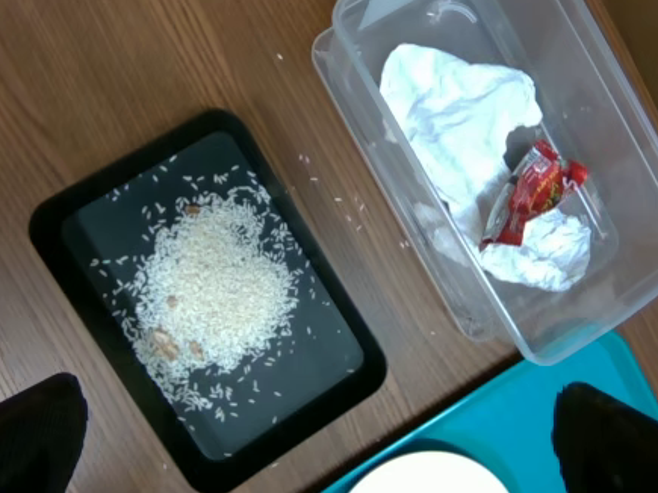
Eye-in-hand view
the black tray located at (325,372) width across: 7.9 in
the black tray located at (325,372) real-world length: 11.3 in
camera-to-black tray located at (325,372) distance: 17.3 in
